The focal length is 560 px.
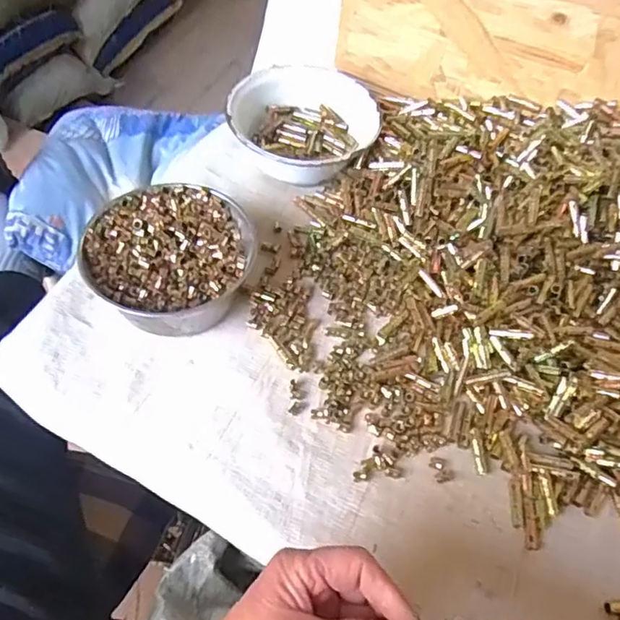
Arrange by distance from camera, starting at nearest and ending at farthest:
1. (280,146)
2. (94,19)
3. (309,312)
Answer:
1. (309,312)
2. (280,146)
3. (94,19)

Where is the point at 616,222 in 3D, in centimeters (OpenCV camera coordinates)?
(32.3, -9.2, 58.9)

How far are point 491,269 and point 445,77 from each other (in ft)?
0.921

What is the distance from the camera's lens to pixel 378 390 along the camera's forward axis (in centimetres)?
51.1

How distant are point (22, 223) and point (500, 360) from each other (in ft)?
2.006

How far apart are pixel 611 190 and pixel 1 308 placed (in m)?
0.700

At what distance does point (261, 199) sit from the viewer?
660 mm

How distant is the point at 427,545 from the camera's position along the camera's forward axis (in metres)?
0.444

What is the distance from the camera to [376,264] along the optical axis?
59.7 centimetres

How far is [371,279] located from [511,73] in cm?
30.1

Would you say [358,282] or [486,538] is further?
[358,282]

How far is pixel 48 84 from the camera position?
152.5cm

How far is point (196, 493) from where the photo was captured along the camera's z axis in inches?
17.69

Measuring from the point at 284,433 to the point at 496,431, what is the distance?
0.611 feet

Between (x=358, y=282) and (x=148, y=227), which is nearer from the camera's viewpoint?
(x=148, y=227)

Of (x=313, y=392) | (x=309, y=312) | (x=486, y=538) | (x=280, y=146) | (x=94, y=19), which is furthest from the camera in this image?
(x=94, y=19)

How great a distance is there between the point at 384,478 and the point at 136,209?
34.3cm

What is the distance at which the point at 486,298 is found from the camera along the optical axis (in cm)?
55.8

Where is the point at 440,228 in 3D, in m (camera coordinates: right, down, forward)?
(0.145, -0.090, 0.619)

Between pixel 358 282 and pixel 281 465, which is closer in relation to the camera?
pixel 281 465

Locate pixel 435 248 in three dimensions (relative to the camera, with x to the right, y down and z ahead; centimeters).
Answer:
(13.5, -6.7, 60.1)

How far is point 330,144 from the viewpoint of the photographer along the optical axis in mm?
692

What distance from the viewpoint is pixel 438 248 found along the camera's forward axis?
60.3 cm
